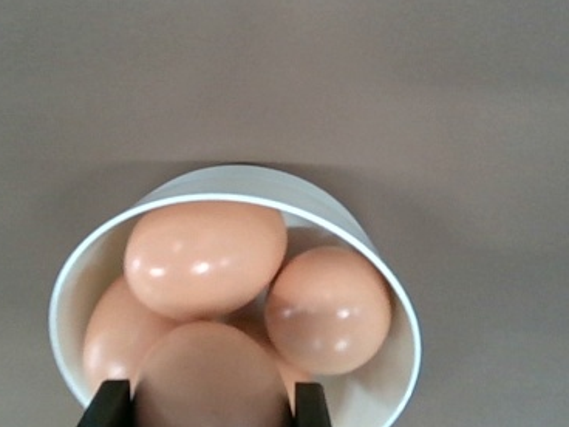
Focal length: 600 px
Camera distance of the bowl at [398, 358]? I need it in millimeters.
206mm
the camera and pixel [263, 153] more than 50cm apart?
no
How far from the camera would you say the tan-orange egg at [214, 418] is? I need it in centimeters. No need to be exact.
14cm
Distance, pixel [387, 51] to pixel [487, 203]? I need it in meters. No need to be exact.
0.07m
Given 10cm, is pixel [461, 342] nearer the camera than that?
no
